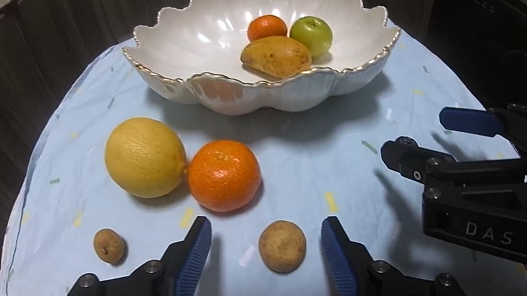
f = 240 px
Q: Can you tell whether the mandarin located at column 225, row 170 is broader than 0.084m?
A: nope
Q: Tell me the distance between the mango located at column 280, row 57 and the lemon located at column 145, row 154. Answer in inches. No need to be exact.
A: Best guess: 6in.
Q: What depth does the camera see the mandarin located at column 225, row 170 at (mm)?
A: Somewhere near 132mm.
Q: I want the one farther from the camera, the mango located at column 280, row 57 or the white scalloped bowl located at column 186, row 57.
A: The white scalloped bowl, it's more distant.
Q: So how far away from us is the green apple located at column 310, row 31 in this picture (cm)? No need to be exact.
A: It's roughly 21cm from the lens.
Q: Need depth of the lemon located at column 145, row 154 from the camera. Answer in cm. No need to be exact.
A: Somewhere near 13cm.
